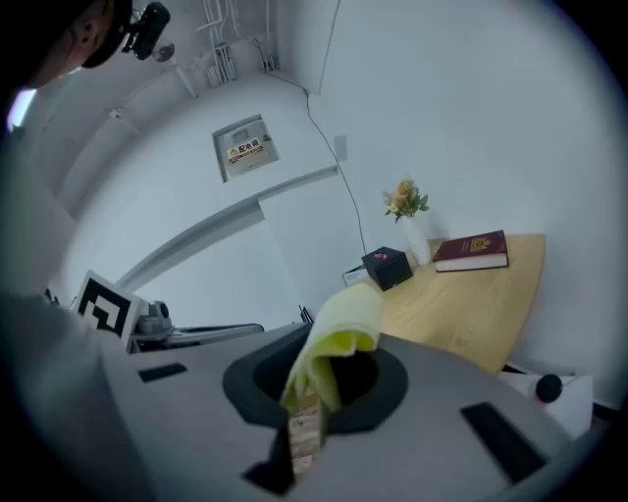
**How far back from the lens is the box at (388,268)? (Unit: cm)**
roughly 47.4 cm

**depth of the surface at (415,182)
(Unit: cm)**
roughly 61.9 cm

**How far does the surface at (305,304) lie from the point of view of this shot? (Unit: cm)**
roughly 107.3 cm

**Who's farther from the camera here, the surface at (395,238) or the surface at (391,131)?**
the surface at (395,238)

**which one is more distant the surface at (269,229) or the surface at (371,254)**
the surface at (269,229)

**What's the range from the camera to the surface at (302,244)? (Unit: cm)**
roughly 107.1 cm

**Measure the straight-line distance from the surface at (395,238) to the box at (388,268). (Unit: cm)**
roughly 60.4 cm

